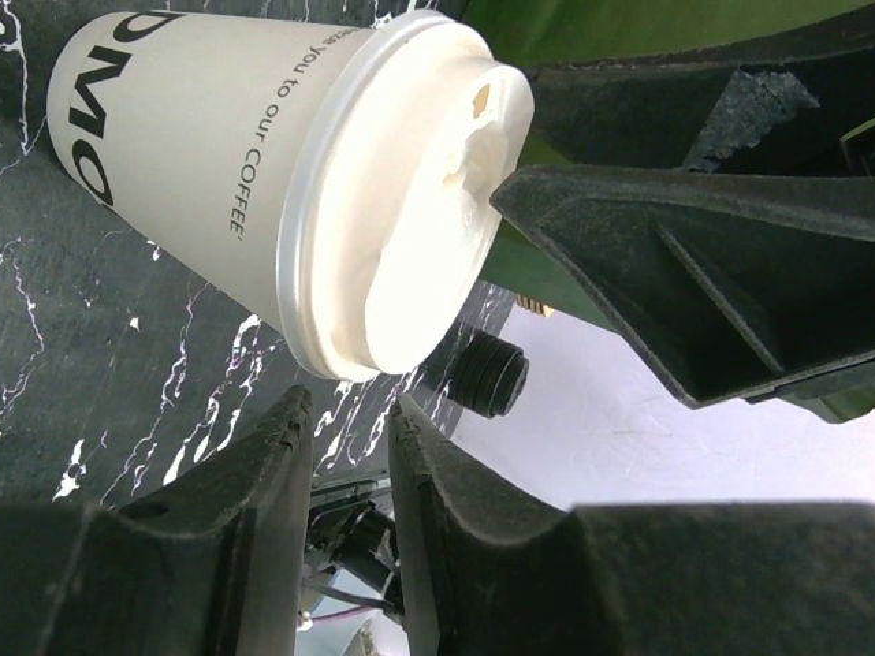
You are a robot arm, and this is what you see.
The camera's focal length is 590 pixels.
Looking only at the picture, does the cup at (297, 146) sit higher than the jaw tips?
Yes.
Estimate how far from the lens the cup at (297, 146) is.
It's about 11.5 centimetres away.
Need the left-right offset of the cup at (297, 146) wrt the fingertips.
Something like 0.9 centimetres left.
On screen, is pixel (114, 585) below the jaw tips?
Yes.
